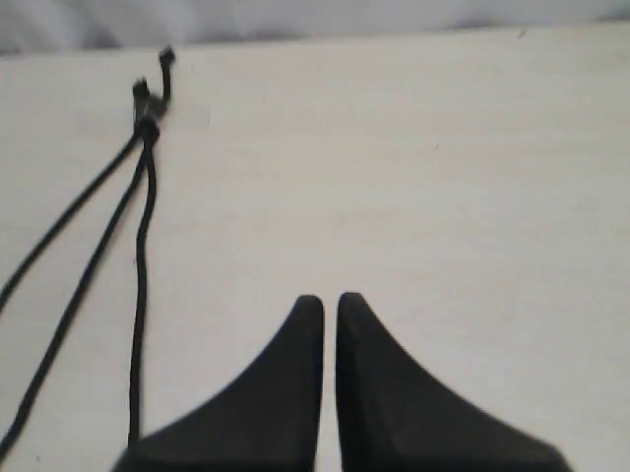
[INFO] depth of point (x=616, y=362): 32.6 centimeters.
[INFO] point (x=569, y=312) or point (x=21, y=121) in front: Point (x=569, y=312).
[INFO] line length point (x=616, y=362) to point (x=337, y=29): 41.5 centimeters.
[INFO] 3D distance between point (x=364, y=401) and point (x=21, y=121): 56.8 centimeters.
[INFO] point (x=337, y=29) camera range: 54.5 centimeters.
